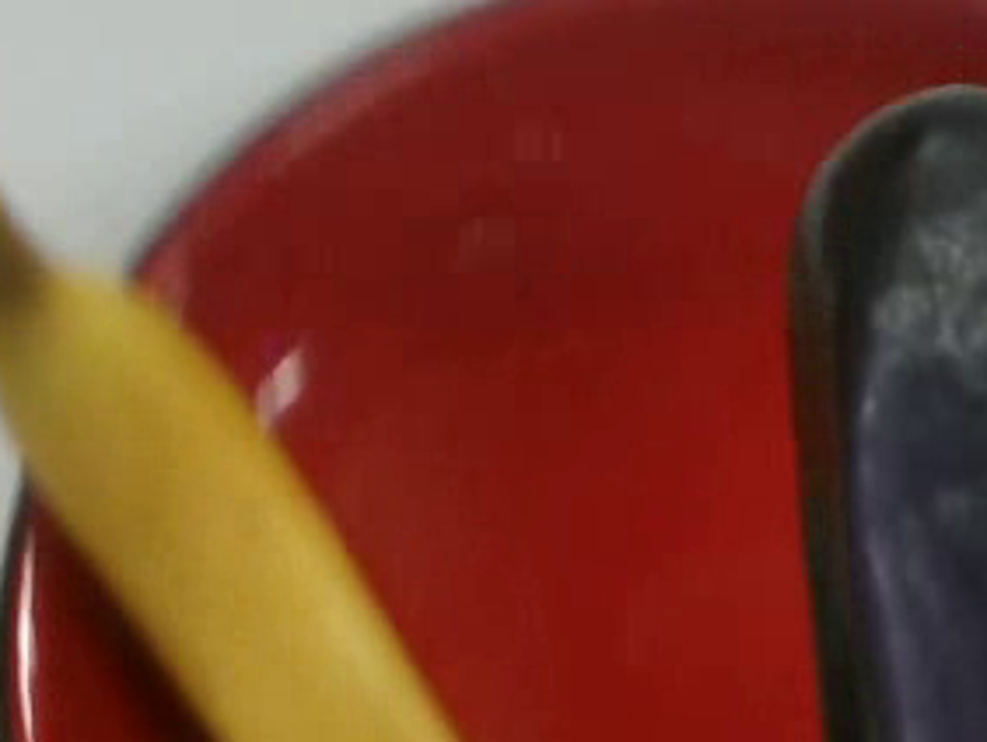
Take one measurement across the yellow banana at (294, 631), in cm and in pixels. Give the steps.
Physical size ≈ 3.4 cm
Endpoints: (187, 701), (363, 587)
Size in pixels = √((363 - 187)² + (701 - 587)²) = 210 px
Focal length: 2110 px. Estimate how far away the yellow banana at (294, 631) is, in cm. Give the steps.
Depth = focal length · physical size / size in pixels = 2110 · 3.4 / 210 = 34.2 cm
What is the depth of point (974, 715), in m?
0.170
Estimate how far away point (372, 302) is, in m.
0.388
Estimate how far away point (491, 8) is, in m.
0.380
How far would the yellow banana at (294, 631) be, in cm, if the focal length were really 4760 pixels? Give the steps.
Depth = focal length · physical size / size in pixels = 4760 · 3.4 / 210 = 77.1 cm
